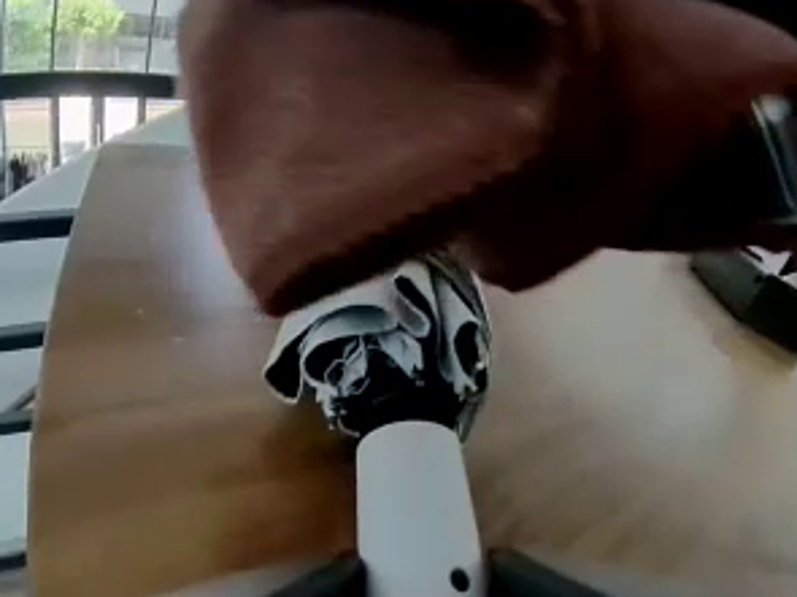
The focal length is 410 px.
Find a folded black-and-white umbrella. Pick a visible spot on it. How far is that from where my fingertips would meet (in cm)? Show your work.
Where the fingertips would meet: at (454, 537), depth ~ 11.0 cm
Folded black-and-white umbrella: at (384, 368), depth ~ 10.3 cm
Ahead = object depth - fingertip depth = 10.3 - 11.0 = -0.7 cm
Right of the fingertips ~ -1.9 cm
Down from the fingertips ~ -4.9 cm
Total distance = sqrt(ahead**2 + right**2 + down**2) = sqrt((-0.7)**2 + (-1.9)**2 + (-4.9)**2) = 5.3 cm
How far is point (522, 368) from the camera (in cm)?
23.1
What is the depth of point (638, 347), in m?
0.307
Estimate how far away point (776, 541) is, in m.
0.175
